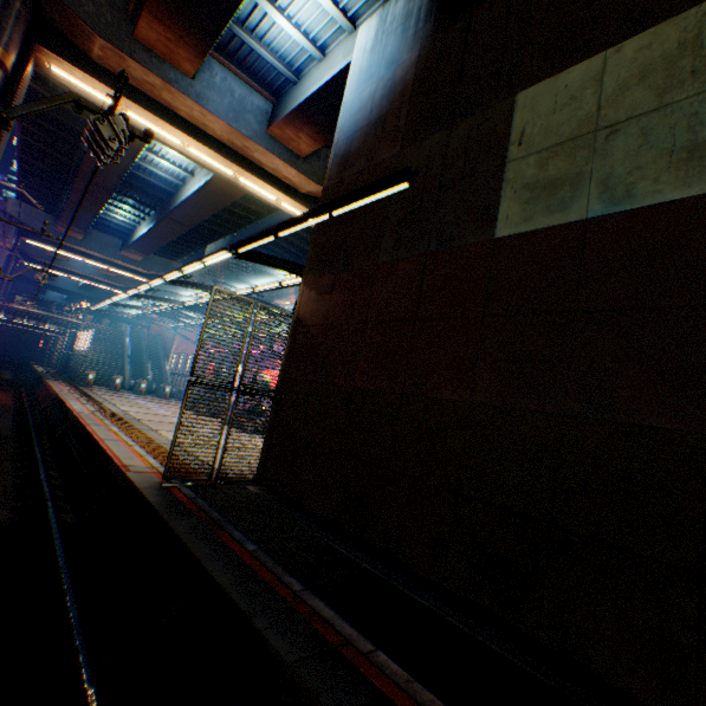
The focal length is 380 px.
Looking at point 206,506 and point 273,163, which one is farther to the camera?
point 273,163

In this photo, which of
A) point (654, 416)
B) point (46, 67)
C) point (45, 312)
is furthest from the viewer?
point (45, 312)

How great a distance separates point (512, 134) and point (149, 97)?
49.4 feet

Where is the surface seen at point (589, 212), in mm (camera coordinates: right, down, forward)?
(3604, -2152, 5726)

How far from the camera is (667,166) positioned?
16.8ft

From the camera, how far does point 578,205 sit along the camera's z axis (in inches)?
231

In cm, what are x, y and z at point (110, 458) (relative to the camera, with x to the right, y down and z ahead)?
(-672, 290, 1056)

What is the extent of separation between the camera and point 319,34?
13.8m

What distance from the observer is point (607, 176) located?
5659 mm

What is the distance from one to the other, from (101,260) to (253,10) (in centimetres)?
3651

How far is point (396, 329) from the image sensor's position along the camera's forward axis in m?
8.09

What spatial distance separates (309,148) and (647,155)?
50.3 ft

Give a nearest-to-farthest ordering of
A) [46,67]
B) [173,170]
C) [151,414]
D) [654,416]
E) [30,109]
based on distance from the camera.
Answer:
[654,416] → [30,109] → [46,67] → [151,414] → [173,170]

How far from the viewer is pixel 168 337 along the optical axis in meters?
47.0

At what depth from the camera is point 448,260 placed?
7.51m

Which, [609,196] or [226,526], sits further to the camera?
[226,526]

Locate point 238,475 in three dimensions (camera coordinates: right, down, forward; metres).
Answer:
(-3.07, 3.28, 10.16)

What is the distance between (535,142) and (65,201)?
3733cm

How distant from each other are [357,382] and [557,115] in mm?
6254

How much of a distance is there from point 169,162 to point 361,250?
20.6 m

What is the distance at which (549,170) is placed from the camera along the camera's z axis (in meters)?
6.38

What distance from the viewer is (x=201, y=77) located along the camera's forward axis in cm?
1510
